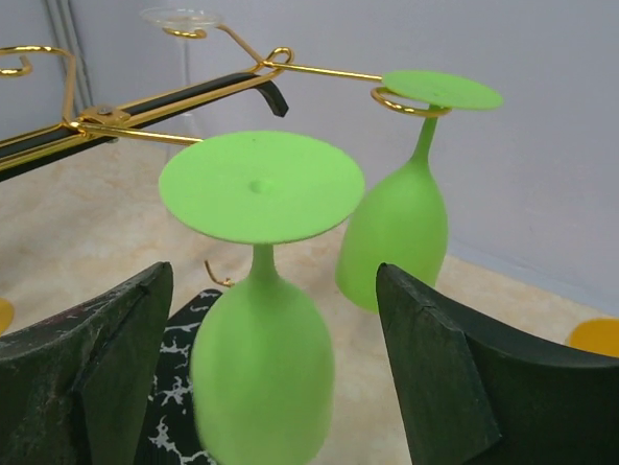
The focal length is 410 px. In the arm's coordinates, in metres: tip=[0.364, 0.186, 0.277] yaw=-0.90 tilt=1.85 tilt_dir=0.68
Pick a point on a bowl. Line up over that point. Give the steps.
Bowl: pixel (259, 382)
Going straight down, the gripper lands at: (274, 273)
Offset right in the image ≈ -0.004 m
Offset up in the image ≈ -0.005 m
Image right, in the arm's axes = (cos(yaw), sin(yaw)) = (cos(-0.90), sin(-0.90)) = (0.622, -0.783)
Image up, in the arm's axes = (-sin(yaw), cos(yaw)) = (0.783, 0.622)
Move = offset right × image right + offset up × image up = -0.004 × (0.622, -0.783) + (-0.005) × (0.783, 0.622) = (-0.006, 0.000) m
Target = tip + move = (0.364, 0.186) + (-0.006, 0.000) = (0.358, 0.186) m
Length of the move = √((-0.006)² + 0.000²) = 0.006 m
Lined up already (within 0.02 m)? 0.006 < 0.02, so yes
